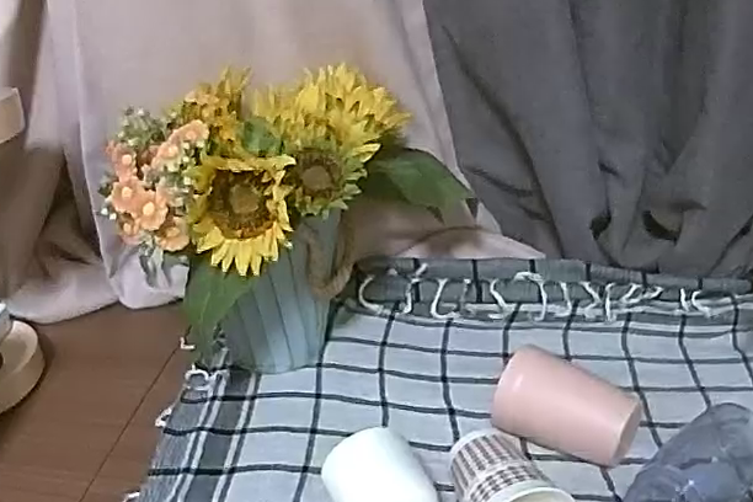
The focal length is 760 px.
> Suppose something hits the pink cup near (566,404) on the side next to the sunflower vase. Does the pink cup near (566,404) move left or right in the image?
right
> When the pink cup near (566,404) and the white cup near (380,486) are slid together sideways, which edge of the pink cup near (566,404) makes contact, left or right?
left
> If the picture were mirrored top-to-bottom, would the pink cup near (566,404) then sit nearer the bottom edge than the sunflower vase?
no
